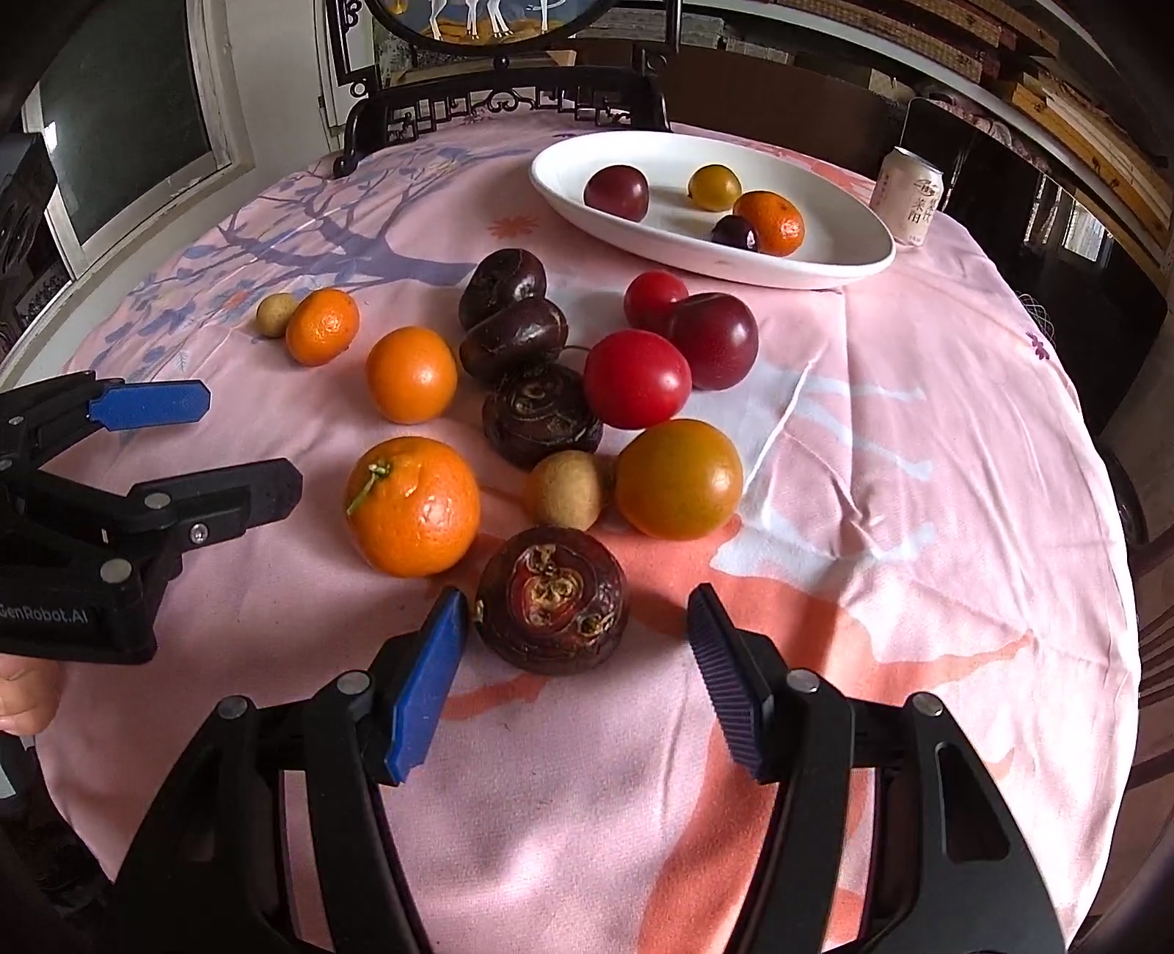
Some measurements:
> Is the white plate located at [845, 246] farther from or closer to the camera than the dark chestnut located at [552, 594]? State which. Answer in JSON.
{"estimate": "farther"}
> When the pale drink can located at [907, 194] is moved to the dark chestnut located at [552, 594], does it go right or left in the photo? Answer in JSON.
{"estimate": "left"}
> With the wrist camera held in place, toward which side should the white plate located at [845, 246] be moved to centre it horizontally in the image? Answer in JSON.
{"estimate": "left"}
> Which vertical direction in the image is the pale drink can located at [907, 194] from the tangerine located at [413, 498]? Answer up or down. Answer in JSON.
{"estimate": "up"}
